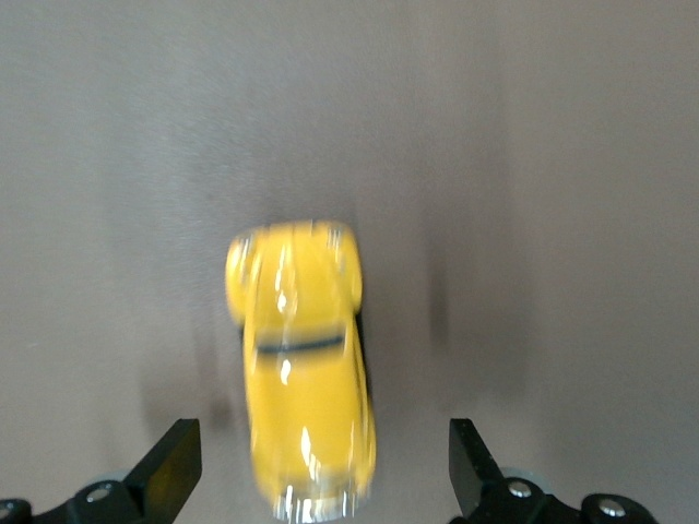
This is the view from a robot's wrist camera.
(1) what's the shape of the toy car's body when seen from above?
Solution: it's a long, narrow shape with rounded ends.
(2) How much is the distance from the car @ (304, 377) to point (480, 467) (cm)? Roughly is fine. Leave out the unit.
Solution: 6
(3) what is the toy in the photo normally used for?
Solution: it's normally used for playing, like rolling it around and pretending to drive.
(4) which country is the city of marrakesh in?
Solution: marrakesh is in morocco.
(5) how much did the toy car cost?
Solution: i can't tell what it cost from a photo.
